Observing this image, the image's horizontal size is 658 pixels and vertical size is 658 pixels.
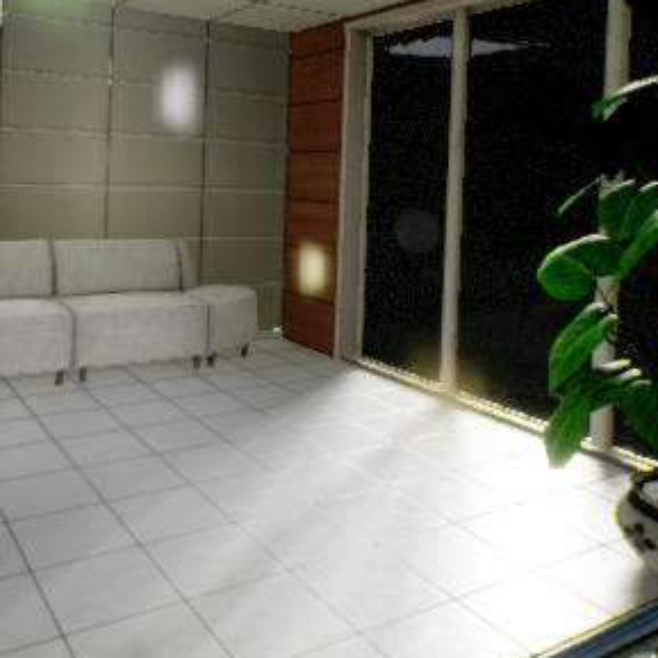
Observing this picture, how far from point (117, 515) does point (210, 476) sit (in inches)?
26.6

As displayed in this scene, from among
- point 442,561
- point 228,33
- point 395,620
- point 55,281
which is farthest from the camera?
point 228,33

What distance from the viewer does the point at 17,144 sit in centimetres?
600

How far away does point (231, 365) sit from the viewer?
680 cm

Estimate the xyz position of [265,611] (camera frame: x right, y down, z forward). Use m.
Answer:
(-0.28, 1.09, 3.16)

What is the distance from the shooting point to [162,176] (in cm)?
687

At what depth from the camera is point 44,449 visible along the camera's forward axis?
4576 millimetres

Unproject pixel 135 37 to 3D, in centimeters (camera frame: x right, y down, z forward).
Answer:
(-185, -277, 640)

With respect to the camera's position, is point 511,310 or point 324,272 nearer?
point 511,310

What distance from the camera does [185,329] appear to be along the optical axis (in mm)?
6385

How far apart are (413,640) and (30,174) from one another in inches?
195

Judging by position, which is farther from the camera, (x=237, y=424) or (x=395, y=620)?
(x=237, y=424)

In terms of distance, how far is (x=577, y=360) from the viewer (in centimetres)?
327

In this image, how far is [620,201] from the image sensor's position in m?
3.26

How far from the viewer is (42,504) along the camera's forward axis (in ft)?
12.7

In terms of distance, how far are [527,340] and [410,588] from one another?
2.70 metres

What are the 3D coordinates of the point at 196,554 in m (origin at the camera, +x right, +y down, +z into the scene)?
(-0.63, 0.99, 3.53)

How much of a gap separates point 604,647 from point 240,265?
6.48 m

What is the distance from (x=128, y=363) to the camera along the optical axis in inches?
262

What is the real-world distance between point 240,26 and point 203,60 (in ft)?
1.86

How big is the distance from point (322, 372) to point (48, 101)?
347cm

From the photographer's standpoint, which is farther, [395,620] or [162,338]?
[162,338]

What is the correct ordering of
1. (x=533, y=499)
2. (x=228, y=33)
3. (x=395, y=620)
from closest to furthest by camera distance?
(x=395, y=620) < (x=533, y=499) < (x=228, y=33)
